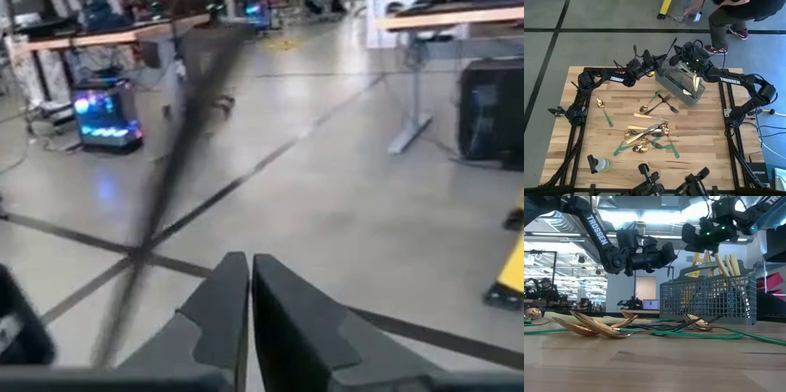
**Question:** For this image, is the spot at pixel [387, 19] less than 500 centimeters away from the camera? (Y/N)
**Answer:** Y

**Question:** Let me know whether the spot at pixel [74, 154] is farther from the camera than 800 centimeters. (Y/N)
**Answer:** N

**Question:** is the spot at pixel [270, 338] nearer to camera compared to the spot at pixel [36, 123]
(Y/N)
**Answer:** Y

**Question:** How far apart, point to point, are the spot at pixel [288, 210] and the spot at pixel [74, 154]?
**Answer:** 202 centimeters

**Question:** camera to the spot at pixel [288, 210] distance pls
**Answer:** 233 centimeters

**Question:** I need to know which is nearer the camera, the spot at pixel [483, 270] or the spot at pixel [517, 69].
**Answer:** the spot at pixel [483, 270]

